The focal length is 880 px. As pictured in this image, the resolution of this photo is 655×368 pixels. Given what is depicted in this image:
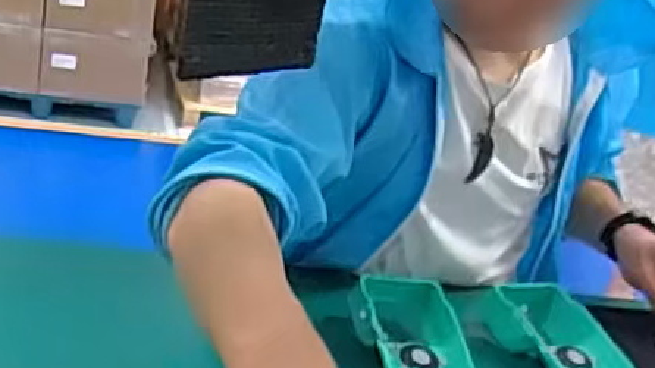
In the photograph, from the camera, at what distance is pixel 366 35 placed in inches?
31.89

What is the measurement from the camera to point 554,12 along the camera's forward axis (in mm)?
779

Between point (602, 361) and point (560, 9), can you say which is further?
point (602, 361)

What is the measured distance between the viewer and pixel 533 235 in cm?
106.7

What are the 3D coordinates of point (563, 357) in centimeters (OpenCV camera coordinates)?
(21.2, 15.9, 85.2)

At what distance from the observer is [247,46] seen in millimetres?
161

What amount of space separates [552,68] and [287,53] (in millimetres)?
831

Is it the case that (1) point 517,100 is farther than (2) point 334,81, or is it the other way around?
(1) point 517,100

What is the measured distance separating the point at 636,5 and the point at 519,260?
0.308m

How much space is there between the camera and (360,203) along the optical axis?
89.1 centimetres

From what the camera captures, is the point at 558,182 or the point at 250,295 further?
the point at 558,182

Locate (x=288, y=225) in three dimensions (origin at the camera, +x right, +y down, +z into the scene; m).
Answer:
(-0.031, 0.032, 0.688)

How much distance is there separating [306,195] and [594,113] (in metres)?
0.435

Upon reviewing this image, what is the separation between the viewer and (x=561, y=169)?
1005 millimetres

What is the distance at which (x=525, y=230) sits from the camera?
1059 mm

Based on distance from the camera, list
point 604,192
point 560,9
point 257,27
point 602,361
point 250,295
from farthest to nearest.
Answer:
point 604,192 → point 602,361 → point 560,9 → point 250,295 → point 257,27

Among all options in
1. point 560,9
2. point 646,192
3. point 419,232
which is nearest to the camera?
point 560,9

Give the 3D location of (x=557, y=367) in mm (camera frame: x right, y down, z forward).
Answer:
(201, 163, 825)

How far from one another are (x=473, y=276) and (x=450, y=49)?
0.272 metres

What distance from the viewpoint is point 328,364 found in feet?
1.665

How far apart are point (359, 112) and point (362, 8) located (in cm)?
9.9

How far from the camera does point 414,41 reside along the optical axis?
85.6 centimetres

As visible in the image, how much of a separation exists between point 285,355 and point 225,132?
0.242 metres
